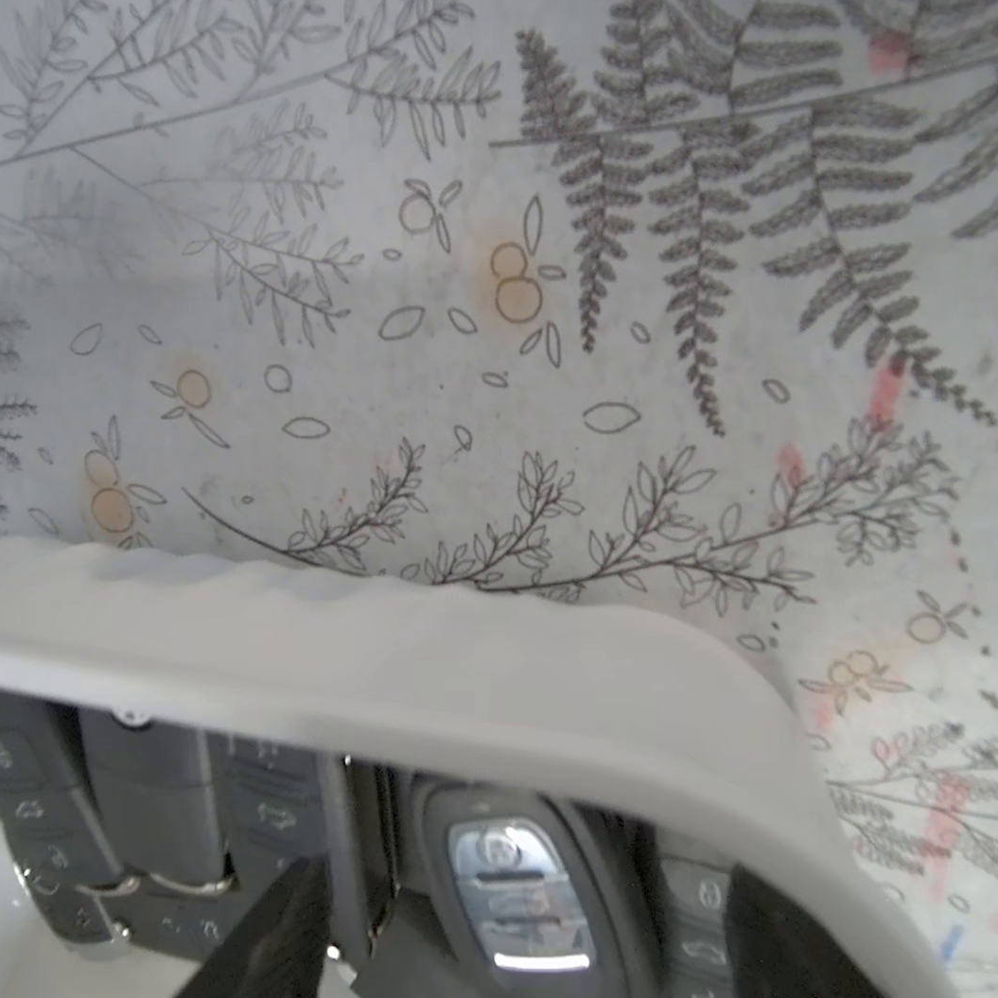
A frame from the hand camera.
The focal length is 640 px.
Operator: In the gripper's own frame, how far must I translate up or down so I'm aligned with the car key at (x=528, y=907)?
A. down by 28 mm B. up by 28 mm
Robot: A
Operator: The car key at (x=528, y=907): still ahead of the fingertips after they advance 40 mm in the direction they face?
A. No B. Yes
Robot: A
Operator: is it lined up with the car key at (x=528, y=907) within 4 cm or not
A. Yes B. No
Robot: A
